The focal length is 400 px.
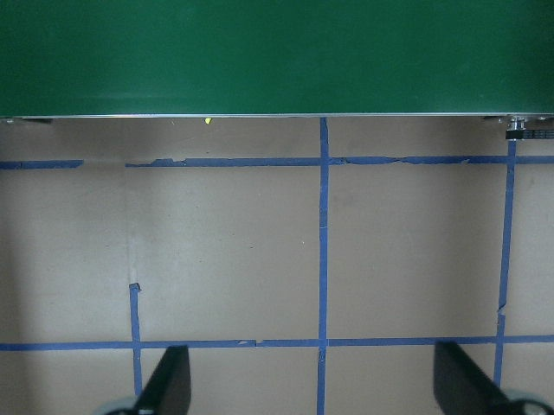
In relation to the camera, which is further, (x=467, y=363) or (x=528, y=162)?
(x=528, y=162)

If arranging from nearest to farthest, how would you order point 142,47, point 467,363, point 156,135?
point 467,363
point 142,47
point 156,135

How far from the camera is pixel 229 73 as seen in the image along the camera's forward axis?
42.2 centimetres

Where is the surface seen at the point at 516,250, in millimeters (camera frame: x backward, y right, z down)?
(-524, 309, 57)

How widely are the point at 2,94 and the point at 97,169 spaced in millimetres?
127

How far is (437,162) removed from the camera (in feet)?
1.669

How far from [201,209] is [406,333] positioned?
1.041 ft

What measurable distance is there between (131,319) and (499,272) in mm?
489

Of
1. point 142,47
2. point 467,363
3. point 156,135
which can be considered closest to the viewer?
point 467,363

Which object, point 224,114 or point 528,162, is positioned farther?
point 528,162

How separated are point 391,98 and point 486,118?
159 mm

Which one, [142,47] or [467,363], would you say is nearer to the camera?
[467,363]

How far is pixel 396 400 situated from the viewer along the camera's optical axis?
54.7 centimetres

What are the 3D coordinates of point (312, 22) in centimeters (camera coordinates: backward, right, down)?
(-41.8, 3.4, -19.4)

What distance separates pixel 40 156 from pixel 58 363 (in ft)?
0.902

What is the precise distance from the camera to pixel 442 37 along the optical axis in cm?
42.2

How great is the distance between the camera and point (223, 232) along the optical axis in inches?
20.32

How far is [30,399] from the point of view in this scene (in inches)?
21.26

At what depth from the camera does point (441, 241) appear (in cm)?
52.1

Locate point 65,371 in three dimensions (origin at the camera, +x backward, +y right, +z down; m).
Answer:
(-0.536, -0.289, 0.221)

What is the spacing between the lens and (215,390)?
1.777ft

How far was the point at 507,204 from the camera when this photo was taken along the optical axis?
20.34 inches

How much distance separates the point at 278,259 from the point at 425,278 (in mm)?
195
